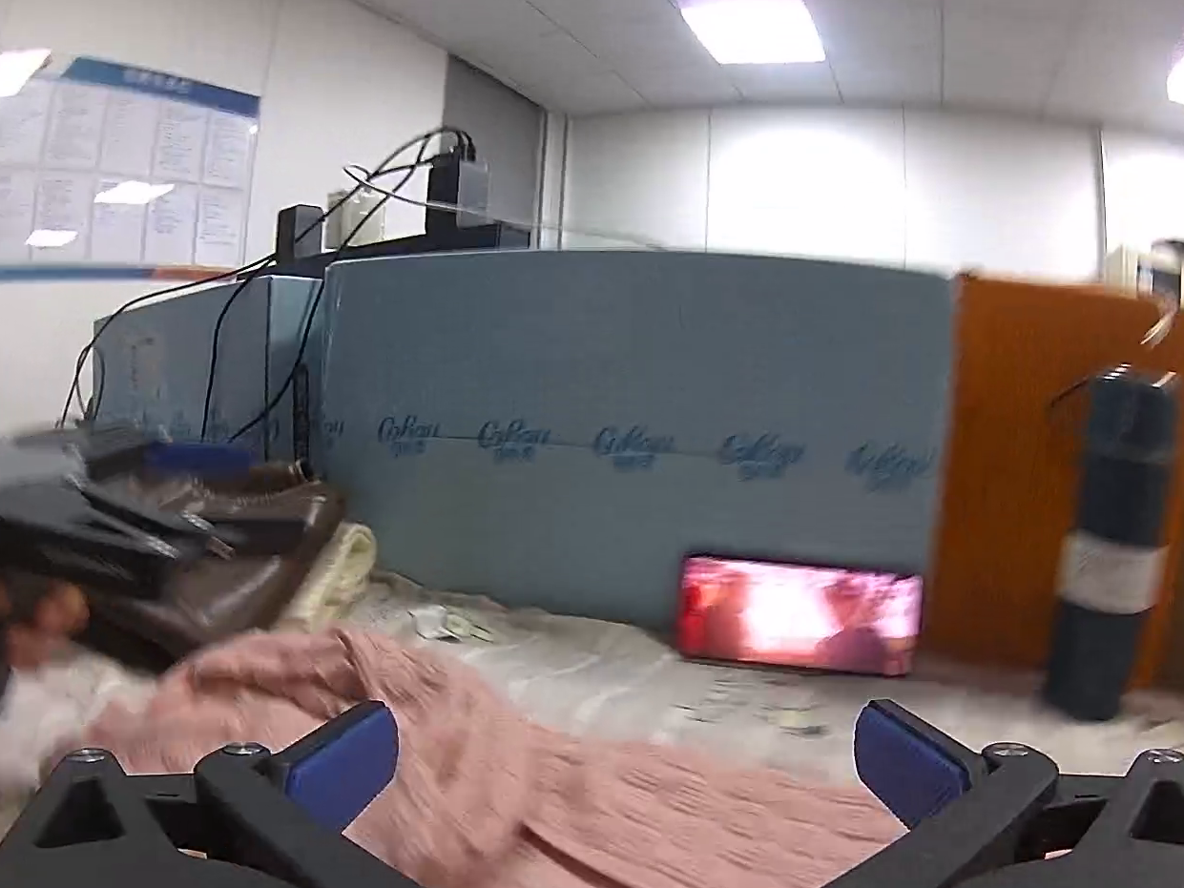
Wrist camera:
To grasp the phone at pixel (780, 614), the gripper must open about 6.9 centimetres.
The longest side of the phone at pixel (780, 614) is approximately 16.5 centimetres.
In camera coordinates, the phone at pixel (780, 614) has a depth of 46.2 centimetres.
